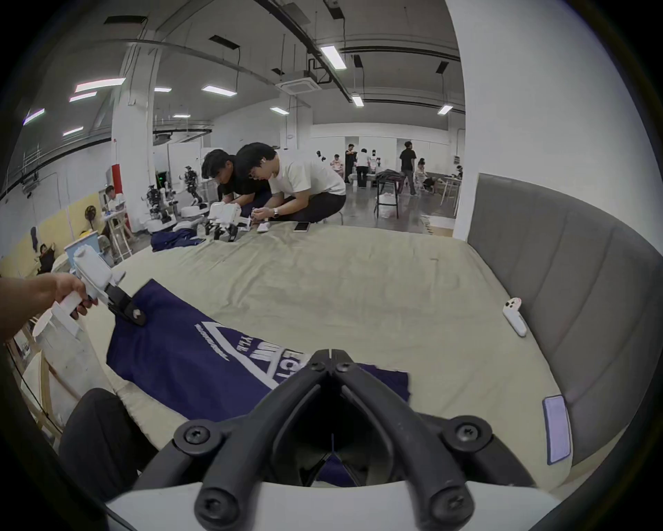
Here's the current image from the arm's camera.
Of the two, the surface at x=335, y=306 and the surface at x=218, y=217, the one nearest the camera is the surface at x=335, y=306.
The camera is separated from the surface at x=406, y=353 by 14.4 in.
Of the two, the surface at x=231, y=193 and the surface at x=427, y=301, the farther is the surface at x=231, y=193.
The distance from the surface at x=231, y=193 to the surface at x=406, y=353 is 67.1 in.
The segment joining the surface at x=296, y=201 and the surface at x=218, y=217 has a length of 19.5 in.
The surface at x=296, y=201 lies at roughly 46.7 in from the camera.
